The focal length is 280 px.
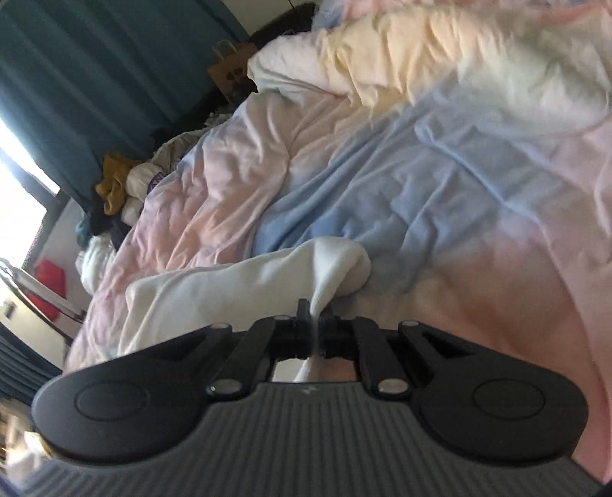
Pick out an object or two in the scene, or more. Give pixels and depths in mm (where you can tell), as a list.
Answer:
- brown paper bag (229, 69): 1235 mm
- white garment (229, 286)
- teal curtain (95, 76): 968 mm

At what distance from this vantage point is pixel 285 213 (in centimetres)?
29.9

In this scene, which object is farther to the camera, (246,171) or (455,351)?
(246,171)

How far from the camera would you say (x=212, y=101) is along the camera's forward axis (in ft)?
4.499

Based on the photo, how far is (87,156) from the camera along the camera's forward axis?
1.022 m

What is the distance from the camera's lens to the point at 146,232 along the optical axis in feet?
1.445

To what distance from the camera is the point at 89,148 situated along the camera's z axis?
102.6 cm

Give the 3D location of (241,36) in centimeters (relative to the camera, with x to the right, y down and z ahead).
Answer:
(-44.8, -129.4, 144.4)

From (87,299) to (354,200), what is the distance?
1505 mm

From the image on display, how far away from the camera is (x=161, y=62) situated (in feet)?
3.916

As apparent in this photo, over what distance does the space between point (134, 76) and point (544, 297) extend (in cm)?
172.8

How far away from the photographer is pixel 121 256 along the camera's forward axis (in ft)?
1.459

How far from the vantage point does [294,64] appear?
468mm

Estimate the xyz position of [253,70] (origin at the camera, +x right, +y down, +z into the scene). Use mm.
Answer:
(-144, -421, 613)

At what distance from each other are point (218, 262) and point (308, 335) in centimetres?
22.8

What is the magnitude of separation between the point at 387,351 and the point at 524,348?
120 mm

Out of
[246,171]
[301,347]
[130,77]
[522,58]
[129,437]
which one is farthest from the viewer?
[130,77]

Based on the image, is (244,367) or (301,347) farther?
(301,347)
